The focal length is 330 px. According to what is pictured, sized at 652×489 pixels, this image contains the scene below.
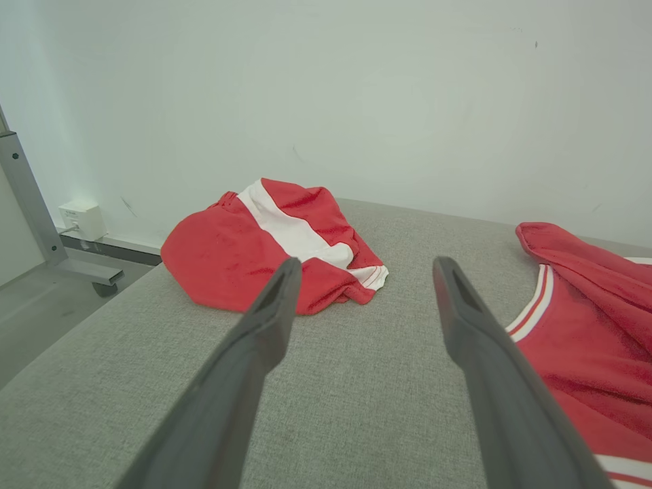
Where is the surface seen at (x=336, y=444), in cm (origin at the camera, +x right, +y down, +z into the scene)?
(0.6, 12.0, 19.0)

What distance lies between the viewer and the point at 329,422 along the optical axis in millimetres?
201

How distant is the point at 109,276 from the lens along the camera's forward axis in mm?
799

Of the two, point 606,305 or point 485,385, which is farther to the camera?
point 606,305

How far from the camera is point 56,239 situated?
2.688ft

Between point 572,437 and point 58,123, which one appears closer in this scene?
point 572,437

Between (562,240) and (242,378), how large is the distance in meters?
0.370

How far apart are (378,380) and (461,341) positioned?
16.1 cm

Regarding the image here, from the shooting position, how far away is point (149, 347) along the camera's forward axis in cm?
26.4

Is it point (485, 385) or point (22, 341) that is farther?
point (22, 341)

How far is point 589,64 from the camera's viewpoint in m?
0.464

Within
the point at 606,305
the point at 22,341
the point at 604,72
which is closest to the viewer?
the point at 606,305

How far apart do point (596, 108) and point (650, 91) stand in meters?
0.080

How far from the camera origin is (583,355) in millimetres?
218

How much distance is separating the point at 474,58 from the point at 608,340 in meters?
0.475

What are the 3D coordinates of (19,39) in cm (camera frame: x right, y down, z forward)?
(-66.9, -44.9, 76.0)

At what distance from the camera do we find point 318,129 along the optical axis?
643 mm

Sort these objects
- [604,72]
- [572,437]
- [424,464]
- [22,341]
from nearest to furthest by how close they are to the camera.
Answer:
[572,437]
[424,464]
[604,72]
[22,341]

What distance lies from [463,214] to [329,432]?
1.745 ft

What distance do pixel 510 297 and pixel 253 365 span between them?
0.279 m

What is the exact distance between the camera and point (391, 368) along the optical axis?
0.228 metres

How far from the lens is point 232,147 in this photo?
2.346 ft

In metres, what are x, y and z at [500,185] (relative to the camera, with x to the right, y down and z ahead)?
(0.324, -0.111, 0.578)
